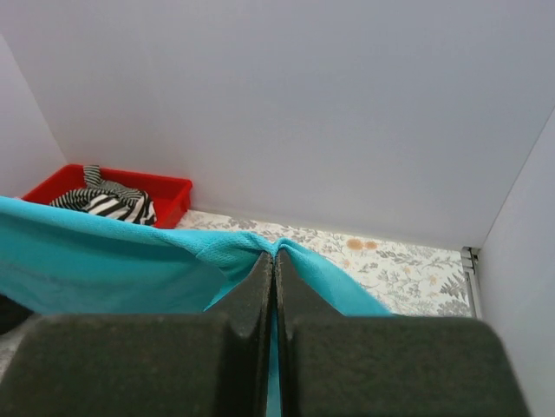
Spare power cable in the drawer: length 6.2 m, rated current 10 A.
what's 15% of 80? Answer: 12
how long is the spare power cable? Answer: 6.2 m
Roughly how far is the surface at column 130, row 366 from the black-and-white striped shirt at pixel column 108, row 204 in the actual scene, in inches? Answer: approx. 36.8 in
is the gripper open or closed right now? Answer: Closed, pinching fabric
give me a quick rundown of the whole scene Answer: A dark gripper is holding up a piece of turquoise fabric over a surface with a pale floral pattern. Behind it on the left is a red bin with black-and-white striped fabric in it. Plain pale walls surround the work area.
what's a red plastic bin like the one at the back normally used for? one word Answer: Storage
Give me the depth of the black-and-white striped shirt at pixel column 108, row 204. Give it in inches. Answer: approx. 34.1 in
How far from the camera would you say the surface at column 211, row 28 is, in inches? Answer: approx. 26.8 in
